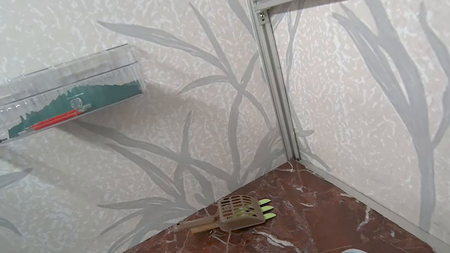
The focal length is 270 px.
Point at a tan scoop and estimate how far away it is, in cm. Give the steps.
Location: (239, 209)
Edges: (175, 226), (263, 205)
Apparent size = √((263 - 175)² + (226 - 205)²) = 90 px
Real size ≈ 20.1 cm
Depth = focal length × real size / apparent size = 270 × 20.1 / 90 = 60.3 cm
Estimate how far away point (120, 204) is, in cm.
65.6
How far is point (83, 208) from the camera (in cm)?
62.6
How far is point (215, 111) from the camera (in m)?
0.685
